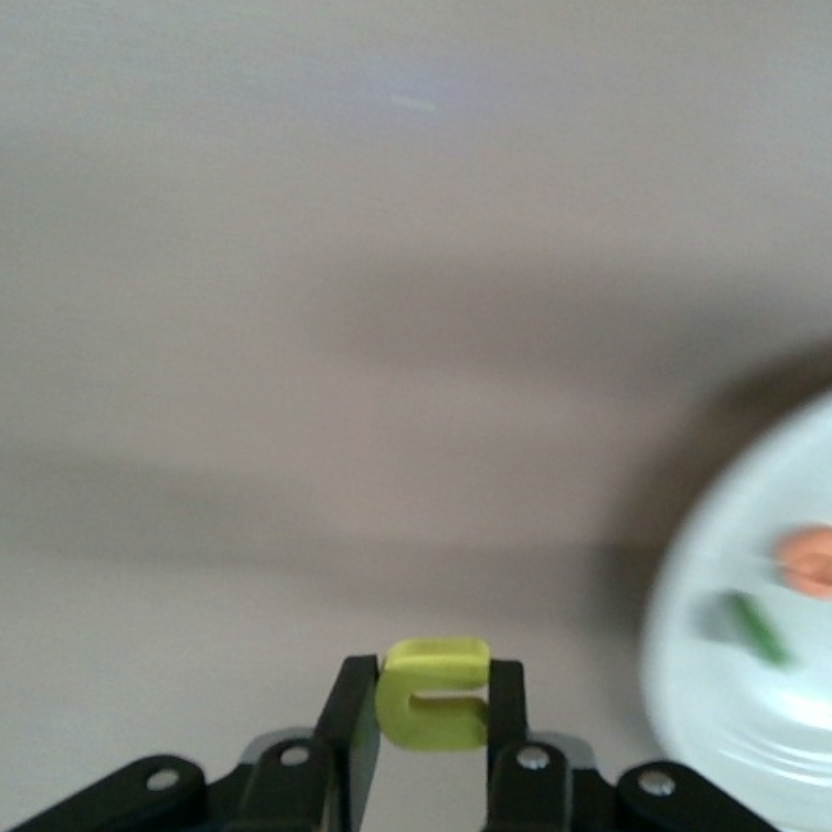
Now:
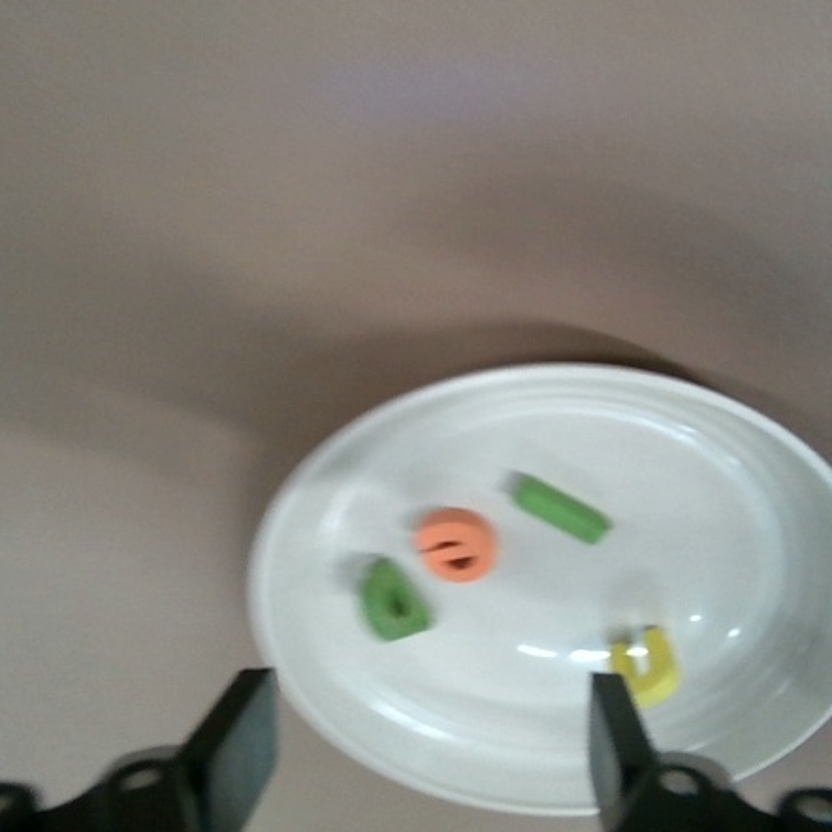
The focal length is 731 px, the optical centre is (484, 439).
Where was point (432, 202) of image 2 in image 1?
[797, 225]
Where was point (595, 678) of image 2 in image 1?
on the gripper
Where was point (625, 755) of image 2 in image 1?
on the gripper
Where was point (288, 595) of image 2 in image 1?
[663, 647]
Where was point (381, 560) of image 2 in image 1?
[737, 595]
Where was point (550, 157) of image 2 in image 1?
out of view
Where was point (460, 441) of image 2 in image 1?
[825, 451]
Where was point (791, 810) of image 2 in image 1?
on the gripper
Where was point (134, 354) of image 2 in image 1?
[501, 425]
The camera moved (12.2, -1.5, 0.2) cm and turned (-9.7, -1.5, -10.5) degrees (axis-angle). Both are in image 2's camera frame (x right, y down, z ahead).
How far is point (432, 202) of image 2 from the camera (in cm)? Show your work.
Match in image 1: (797, 225)
Lens distortion: small
Corrected for the turn = (797, 225) rotated by (9.7, 1.5, 10.5) degrees = (888, 148)
Disparity in x = 888 − 432 = 456 px
Pixels from centre = 888 − 484 = 404 px
Depth = (focal length × move right − pixels from centre × move ahead) / disparity = (731 × 12.2 − 404 × 0.2) / 456 = (8918.2 − 80.8) / 456 = 8837.4 / 456 = 19.4 cm
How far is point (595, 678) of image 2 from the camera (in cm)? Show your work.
Match in image 1: it moves with the camera, so can't triangulate
Depth by eye ≈ 14.7 cm
